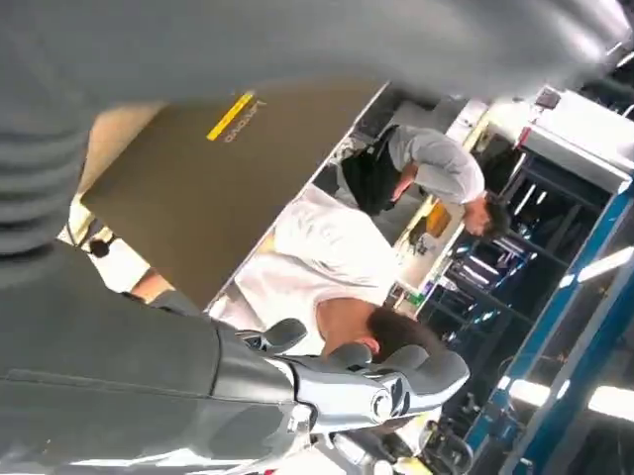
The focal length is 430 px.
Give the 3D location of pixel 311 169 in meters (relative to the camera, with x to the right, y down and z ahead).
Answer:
(-0.004, -0.065, 0.413)

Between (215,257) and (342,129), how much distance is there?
6.81 inches

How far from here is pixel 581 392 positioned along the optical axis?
3.368m

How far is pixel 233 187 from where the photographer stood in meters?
0.440

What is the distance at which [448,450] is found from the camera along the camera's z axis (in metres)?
1.933

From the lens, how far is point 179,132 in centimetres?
50.7

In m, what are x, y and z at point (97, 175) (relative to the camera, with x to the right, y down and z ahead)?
(-0.254, -0.072, 0.522)

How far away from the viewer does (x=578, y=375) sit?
11.056ft

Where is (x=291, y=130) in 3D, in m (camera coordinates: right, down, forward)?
(-0.025, -0.111, 0.446)

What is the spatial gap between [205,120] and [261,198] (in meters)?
0.144

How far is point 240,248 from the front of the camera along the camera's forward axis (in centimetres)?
40.2

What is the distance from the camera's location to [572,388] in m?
3.361

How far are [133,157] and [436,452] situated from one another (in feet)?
6.376

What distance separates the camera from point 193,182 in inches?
18.23

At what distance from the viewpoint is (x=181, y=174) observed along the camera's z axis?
0.475 meters

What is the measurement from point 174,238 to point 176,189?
0.198 feet
